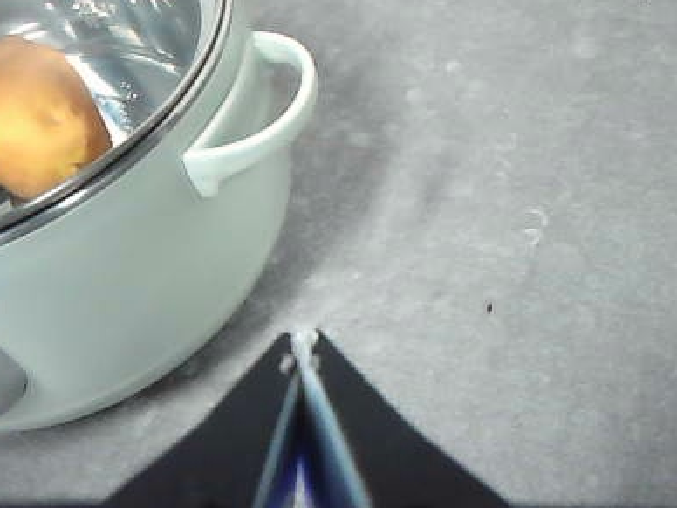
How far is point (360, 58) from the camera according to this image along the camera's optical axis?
48.2 cm

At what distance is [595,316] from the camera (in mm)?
357

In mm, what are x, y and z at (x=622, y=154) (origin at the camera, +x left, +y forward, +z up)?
(-145, 408, 51)

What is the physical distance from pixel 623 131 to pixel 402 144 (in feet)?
0.377

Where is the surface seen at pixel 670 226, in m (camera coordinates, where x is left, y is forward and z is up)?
(-0.156, 0.379, 0.014)

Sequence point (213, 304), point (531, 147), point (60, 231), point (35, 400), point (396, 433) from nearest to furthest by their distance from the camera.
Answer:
point (396, 433) < point (60, 231) < point (35, 400) < point (213, 304) < point (531, 147)

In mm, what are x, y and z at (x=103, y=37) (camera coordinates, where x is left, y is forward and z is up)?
(125, 409, 116)

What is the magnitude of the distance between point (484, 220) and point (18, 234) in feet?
0.747

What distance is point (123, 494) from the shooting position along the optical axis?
8.3 centimetres

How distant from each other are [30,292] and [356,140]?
0.724 feet

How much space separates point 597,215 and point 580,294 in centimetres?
4.7

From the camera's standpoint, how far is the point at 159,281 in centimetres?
30.5

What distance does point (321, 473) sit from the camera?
0.105 metres

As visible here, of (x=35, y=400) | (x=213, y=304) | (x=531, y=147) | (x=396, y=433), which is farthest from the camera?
(x=531, y=147)

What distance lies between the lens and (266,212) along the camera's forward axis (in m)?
0.352

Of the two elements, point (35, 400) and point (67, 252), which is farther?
point (35, 400)

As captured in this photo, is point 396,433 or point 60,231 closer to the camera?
point 396,433

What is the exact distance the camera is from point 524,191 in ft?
1.324

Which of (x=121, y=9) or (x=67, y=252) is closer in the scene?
(x=67, y=252)

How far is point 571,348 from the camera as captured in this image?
350 millimetres

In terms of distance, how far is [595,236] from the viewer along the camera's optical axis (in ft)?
1.252

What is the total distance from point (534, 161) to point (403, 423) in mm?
337

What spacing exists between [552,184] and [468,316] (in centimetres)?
8.9
